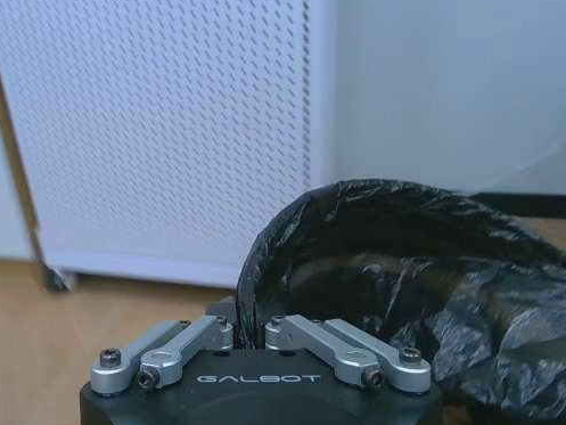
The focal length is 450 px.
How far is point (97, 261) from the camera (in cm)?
87.5
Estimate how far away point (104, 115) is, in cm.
74.1
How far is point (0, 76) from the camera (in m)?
0.781
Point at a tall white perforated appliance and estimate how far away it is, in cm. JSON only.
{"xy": [165, 54], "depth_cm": 66.6}
